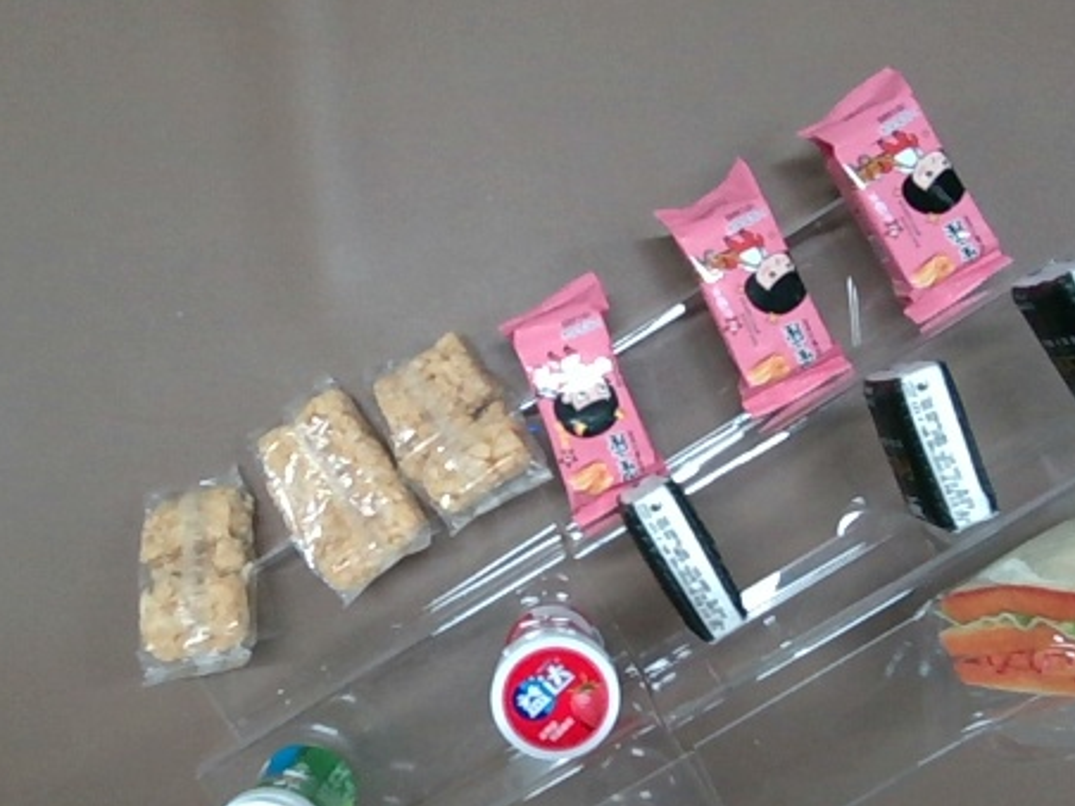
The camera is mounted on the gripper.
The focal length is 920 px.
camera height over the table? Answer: 55.3 centimetres
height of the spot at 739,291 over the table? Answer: 6.6 centimetres
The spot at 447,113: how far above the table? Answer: 0.0 centimetres
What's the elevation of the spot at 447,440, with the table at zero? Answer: 4.2 centimetres
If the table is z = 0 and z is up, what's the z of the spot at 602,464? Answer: 6.4 centimetres
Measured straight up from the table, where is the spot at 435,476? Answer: 5.1 centimetres
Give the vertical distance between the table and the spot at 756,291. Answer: 6.6 centimetres
